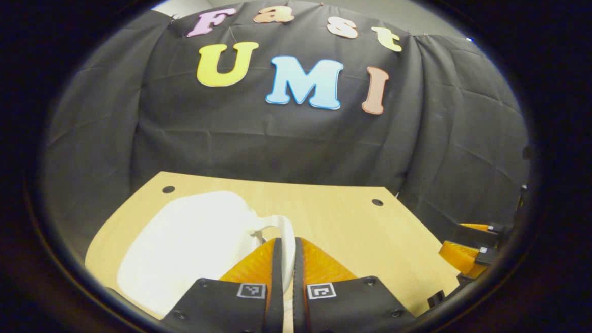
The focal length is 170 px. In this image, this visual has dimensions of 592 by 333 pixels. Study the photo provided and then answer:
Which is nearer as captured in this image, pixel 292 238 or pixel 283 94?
pixel 292 238

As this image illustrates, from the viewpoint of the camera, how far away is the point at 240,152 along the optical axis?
0.937 metres

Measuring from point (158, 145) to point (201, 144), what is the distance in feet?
1.291

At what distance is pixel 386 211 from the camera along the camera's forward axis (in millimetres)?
671

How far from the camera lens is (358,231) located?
20.72 inches

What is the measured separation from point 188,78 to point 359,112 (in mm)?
1110

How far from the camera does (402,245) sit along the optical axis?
0.448 meters

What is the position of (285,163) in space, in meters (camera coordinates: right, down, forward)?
(-0.067, -0.019, 0.994)

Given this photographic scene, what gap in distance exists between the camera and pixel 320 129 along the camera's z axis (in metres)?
0.933

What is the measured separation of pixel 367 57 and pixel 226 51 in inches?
34.94

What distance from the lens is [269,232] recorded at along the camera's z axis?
46.8cm

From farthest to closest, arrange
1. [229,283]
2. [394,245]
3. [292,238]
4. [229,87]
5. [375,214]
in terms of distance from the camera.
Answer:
[229,87], [375,214], [394,245], [292,238], [229,283]

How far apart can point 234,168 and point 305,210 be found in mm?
574

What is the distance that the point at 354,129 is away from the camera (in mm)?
947

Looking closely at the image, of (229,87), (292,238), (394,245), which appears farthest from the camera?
(229,87)

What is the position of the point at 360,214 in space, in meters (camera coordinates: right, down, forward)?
(0.277, 0.231, 0.631)

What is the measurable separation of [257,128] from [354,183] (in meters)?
0.766

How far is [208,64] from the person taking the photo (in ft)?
2.303

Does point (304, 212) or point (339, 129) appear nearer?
point (304, 212)

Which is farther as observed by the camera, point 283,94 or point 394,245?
point 283,94

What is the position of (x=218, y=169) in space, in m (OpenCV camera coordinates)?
(-0.491, 0.023, 0.957)

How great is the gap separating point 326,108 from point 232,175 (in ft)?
2.451

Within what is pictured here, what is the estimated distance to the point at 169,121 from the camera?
2.643 ft
